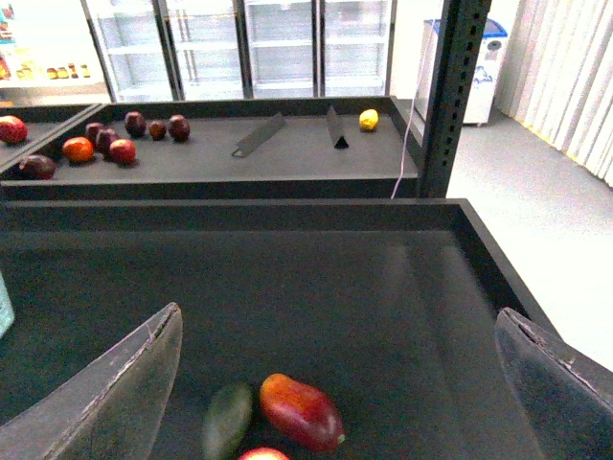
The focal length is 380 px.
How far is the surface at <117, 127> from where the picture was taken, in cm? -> 145.5
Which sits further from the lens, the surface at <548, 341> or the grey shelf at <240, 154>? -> grey shelf at <240, 154>
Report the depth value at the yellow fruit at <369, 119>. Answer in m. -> 1.353
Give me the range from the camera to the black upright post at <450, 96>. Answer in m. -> 0.712
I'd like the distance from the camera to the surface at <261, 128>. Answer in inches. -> 52.8
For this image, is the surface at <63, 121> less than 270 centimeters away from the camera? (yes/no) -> yes
